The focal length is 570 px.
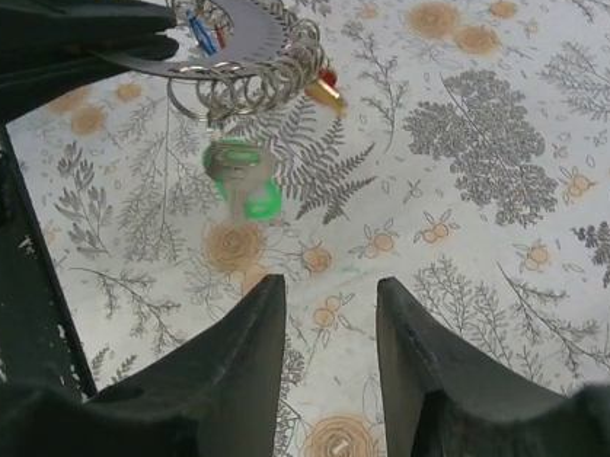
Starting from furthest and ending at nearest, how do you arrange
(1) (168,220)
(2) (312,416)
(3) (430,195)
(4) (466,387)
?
(1) (168,220) → (3) (430,195) → (2) (312,416) → (4) (466,387)

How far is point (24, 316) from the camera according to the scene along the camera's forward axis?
0.382 metres

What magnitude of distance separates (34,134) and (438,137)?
12.39 inches

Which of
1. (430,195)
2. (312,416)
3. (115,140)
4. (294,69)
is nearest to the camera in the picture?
(294,69)

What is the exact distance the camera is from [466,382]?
79 millimetres

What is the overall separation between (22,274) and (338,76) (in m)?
0.265

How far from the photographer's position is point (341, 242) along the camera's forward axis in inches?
14.39

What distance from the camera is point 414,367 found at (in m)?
0.086

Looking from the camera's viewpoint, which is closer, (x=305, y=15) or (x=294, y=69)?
(x=294, y=69)

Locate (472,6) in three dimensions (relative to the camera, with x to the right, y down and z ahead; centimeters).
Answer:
(13.2, -17.6, 44.0)

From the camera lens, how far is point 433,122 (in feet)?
1.297

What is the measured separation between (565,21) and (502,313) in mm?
241

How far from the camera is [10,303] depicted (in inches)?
15.26

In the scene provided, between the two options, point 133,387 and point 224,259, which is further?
point 224,259

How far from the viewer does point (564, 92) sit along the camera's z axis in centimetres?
38.7

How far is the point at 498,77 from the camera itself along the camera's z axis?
0.404m

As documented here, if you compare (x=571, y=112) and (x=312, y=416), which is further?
(x=571, y=112)

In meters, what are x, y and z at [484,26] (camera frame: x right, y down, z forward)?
(0.138, -0.155, 0.428)

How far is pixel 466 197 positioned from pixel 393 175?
0.165 feet

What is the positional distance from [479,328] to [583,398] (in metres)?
0.306

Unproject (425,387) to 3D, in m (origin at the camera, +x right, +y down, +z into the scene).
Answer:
(0.017, 0.022, 0.077)

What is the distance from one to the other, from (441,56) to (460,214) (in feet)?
0.449

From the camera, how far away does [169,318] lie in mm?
363
